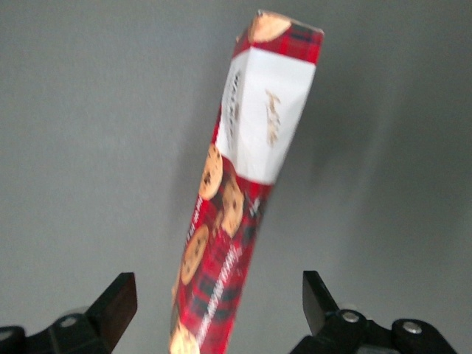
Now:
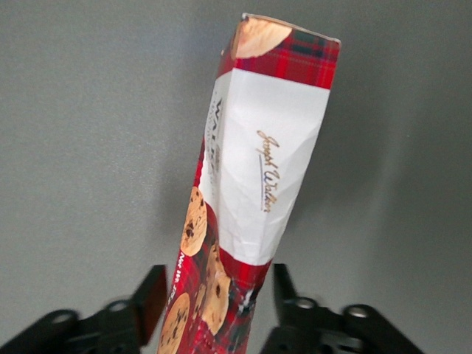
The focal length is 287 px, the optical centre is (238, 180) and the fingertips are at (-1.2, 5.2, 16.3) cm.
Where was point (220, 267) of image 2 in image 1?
[236, 188]
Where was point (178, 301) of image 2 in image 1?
[198, 233]
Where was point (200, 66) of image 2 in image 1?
[220, 49]
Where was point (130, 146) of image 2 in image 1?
[162, 111]
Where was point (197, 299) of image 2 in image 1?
[215, 222]
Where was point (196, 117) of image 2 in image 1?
[215, 90]
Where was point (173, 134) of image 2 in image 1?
[197, 103]
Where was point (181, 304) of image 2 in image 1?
[200, 234]
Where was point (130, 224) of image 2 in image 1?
[159, 174]
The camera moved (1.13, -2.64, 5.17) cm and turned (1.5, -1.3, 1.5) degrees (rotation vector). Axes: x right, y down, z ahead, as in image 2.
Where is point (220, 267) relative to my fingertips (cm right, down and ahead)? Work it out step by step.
Match in image 1: (236, 188)
Lens distortion: small
Without the rotation = (236, 188) rotated by (-1.5, 1.3, -1.5) degrees = (243, 195)
Disparity in y = 195 - 267 = -72 px
Pixels from centre = 195 - 180 = 15 px
Depth = (focal length * move down - pixels from centre * move ahead) / disparity = (287 * (-2.64) - 15 * 5.17) / (-72) = (-757.68 - 77.55) / (-72) = -835.23 / (-72) = 11.6 cm
Right of the camera = (x - centre x) * depth / focal length = (220 - 238) * 11.6 / 287 = -0.7 cm
Down from the camera = (y - centre y) * depth / focal length = (267 - 180) * 11.6 / 287 = 3.5 cm
From the fingertips = (right, down, depth) - fingertips = (-0.7, 3.5, 11.6) - (-1.2, 5.2, 16.3) = (0.5, -1.7, -4.7) cm
Is that point where the fingertips would close? no
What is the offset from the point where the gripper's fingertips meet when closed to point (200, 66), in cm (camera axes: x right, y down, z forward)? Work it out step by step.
Match in image 1: (220, 49)
Lens distortion: small
Without the rotation = (220, 49) rotated by (-1.5, 1.3, -1.5) degrees = (223, 59)
Disparity in x = 223 - 200 = 23 px
Pixels from centre = 223 - 238 = -15 px
Depth = (focal length * move right - pixels from centre * move ahead) / disparity = (287 * 1.13 - (-15) * 5.17) / 23 = (324.31 - (-77.55)) / 23 = 401.86 / 23 = 17.5 cm
Right of the camera = (x - centre x) * depth / focal length = (200 - 238) * 17.5 / 287 = -2.3 cm
Down from the camera = (y - centre y) * depth / focal length = (66 - 180) * 17.5 / 287 = -7.0 cm
From the fingertips = (right, down, depth) - fingertips = (-2.3, -7.0, 17.5) - (-1.2, 5.2, 16.3) = (-1.1, -12.2, 1.2) cm
Is that point where the fingertips would close? no
